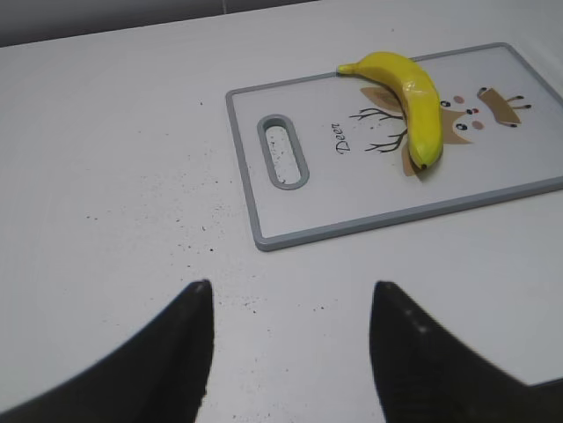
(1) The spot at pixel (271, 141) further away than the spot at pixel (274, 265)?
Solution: Yes
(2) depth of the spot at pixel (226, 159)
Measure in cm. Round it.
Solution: 46
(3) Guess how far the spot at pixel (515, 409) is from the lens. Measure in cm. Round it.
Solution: 6
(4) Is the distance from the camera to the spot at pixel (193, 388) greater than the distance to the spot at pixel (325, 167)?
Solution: No
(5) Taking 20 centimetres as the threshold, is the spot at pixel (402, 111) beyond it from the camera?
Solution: Yes
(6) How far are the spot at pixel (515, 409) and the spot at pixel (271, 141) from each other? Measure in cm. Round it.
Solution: 42
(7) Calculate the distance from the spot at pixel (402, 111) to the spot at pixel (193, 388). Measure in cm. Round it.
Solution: 43
